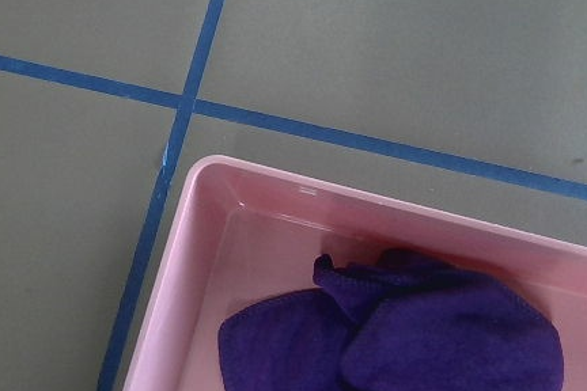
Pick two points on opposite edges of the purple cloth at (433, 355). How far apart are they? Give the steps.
True span: about 19.2 cm
Edge pixels: (220, 355), (561, 355)
Span in the image = 561 - 220 = 341 px
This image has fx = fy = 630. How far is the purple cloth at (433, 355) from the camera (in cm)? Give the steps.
Depth = focal length * true span / span in the image = 630 * 19.2 / 341 = 35.5 cm
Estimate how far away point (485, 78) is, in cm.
42.5
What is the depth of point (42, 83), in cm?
42.7
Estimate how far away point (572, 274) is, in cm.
34.5
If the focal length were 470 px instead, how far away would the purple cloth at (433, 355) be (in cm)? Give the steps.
Depth = focal length * true span / span in the image = 470 * 19.2 / 341 = 26.5 cm
